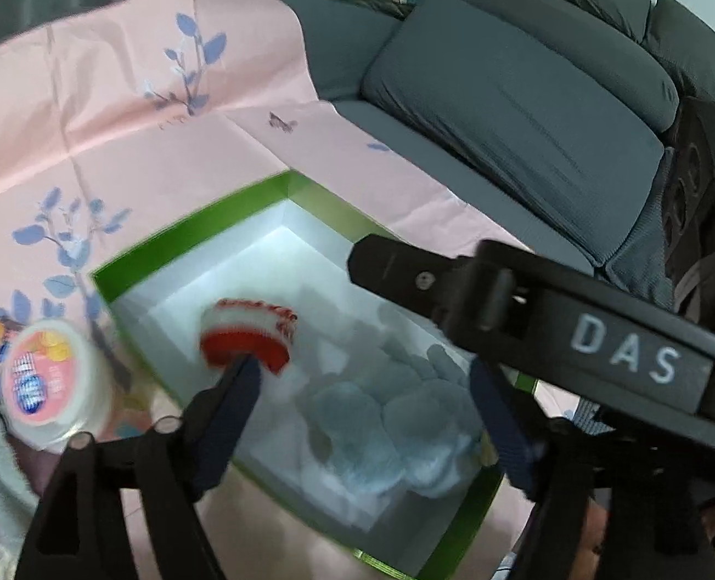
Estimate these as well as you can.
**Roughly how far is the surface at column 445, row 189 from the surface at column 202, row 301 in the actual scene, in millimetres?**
421 mm

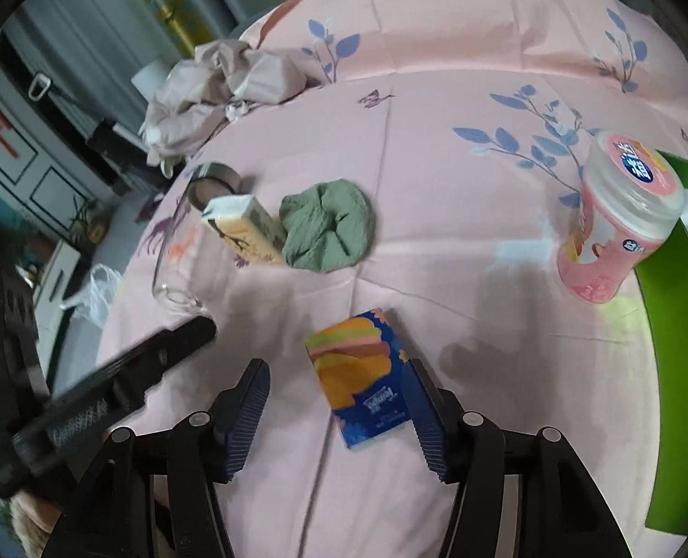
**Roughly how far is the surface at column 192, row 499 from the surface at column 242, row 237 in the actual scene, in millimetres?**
206 mm

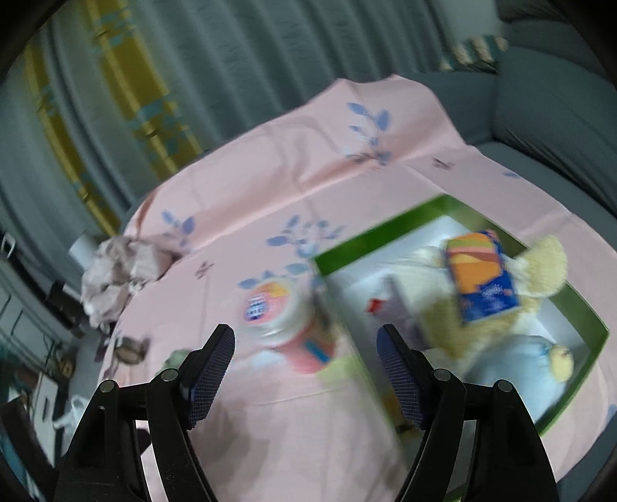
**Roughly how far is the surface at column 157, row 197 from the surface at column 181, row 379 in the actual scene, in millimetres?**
714 mm

